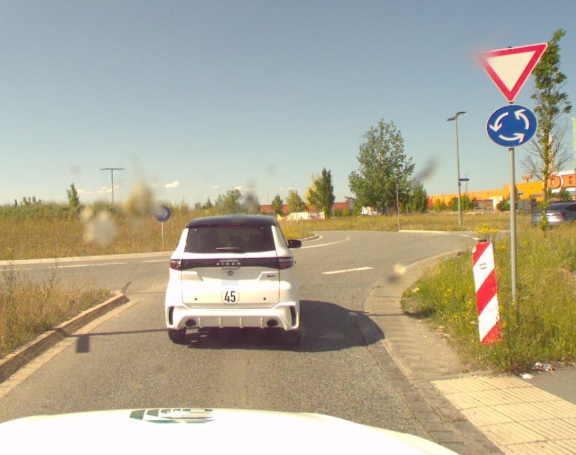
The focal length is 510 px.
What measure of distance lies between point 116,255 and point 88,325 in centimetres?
943

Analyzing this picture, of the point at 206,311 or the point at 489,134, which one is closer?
the point at 206,311

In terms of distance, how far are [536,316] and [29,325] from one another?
5.55 meters

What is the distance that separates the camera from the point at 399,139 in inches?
2240

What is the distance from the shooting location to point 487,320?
18.9ft

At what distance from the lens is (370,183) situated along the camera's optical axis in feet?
186

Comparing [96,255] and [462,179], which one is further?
[462,179]

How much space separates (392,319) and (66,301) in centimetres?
457

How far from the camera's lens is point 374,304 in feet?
26.9

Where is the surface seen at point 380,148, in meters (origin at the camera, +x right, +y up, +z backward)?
(8.86, 8.14, -56.50)

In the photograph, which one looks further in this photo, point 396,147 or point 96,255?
point 396,147

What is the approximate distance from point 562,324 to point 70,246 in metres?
14.4

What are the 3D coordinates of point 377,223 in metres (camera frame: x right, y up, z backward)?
(6.79, 0.31, -45.40)

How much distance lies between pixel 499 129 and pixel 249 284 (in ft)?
14.6

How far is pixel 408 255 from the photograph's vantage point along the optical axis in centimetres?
1519

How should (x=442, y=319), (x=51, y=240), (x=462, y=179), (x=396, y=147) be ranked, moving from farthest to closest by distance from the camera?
(x=396, y=147)
(x=462, y=179)
(x=51, y=240)
(x=442, y=319)

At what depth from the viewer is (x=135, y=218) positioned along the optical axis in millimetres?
22721

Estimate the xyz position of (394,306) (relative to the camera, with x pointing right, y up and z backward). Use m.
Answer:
(1.44, -1.15, -8.10)

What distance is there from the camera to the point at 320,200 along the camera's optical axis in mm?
72437

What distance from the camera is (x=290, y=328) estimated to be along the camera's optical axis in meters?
5.56

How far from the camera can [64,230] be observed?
62.5 ft

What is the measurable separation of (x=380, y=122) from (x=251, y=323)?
54648mm

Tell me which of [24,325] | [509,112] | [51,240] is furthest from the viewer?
[51,240]
